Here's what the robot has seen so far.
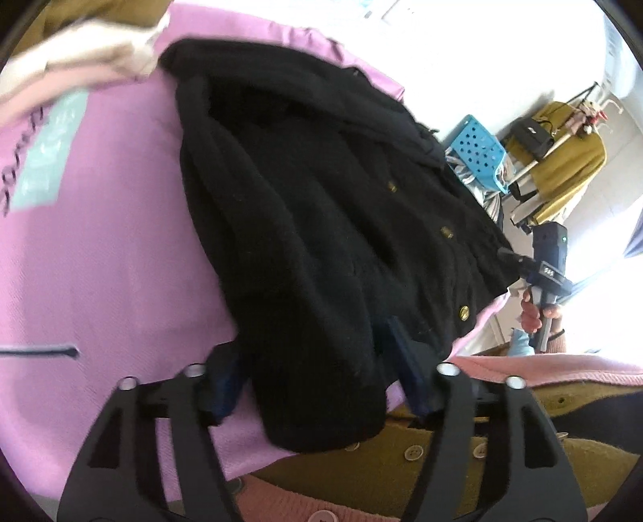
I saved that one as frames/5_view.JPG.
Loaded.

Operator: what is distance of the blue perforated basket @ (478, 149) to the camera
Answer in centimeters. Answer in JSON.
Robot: {"result_cm": 69.5}
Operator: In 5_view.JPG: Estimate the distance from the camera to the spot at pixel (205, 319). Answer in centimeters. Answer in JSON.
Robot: {"result_cm": 10.5}
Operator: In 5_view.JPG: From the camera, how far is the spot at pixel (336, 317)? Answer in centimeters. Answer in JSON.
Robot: {"result_cm": 9.3}
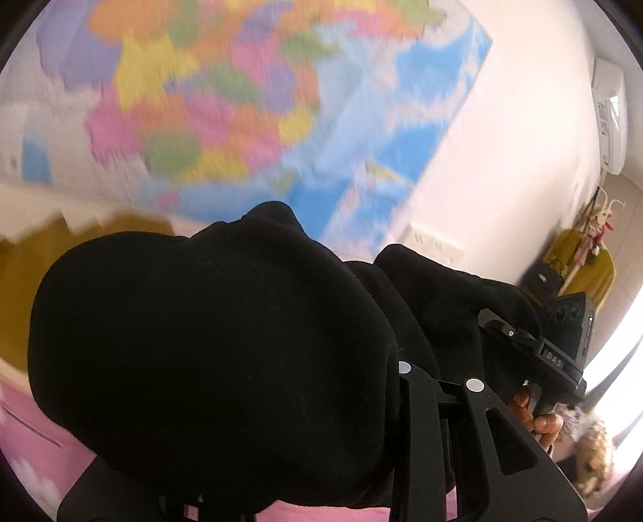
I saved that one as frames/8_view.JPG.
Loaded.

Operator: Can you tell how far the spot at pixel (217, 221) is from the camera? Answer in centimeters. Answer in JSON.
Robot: {"result_cm": 37.2}
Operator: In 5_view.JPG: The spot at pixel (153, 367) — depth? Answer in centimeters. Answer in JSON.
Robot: {"result_cm": 8.1}
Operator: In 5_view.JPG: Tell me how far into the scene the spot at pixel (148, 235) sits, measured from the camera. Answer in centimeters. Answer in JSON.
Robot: {"result_cm": 10.5}
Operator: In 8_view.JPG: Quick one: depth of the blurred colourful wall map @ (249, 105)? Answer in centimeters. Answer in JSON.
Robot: {"result_cm": 28.7}
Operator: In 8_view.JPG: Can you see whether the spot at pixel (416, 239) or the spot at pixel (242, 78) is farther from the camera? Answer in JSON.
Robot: {"result": "spot at pixel (416, 239)"}
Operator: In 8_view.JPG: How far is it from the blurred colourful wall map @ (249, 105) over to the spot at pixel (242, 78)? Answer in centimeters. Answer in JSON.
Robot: {"result_cm": 4.3}
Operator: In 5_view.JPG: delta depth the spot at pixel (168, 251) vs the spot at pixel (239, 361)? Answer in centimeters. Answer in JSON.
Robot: {"result_cm": 2.7}
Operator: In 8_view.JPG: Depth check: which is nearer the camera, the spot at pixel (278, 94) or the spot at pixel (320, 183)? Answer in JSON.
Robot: {"result": "spot at pixel (278, 94)"}
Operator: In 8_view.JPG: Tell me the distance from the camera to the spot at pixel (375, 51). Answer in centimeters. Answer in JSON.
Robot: {"result_cm": 28.0}
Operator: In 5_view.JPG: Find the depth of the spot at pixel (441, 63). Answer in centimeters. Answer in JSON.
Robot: {"result_cm": 46.4}
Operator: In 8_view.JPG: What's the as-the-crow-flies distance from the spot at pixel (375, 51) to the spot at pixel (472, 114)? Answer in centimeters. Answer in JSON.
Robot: {"result_cm": 26.8}
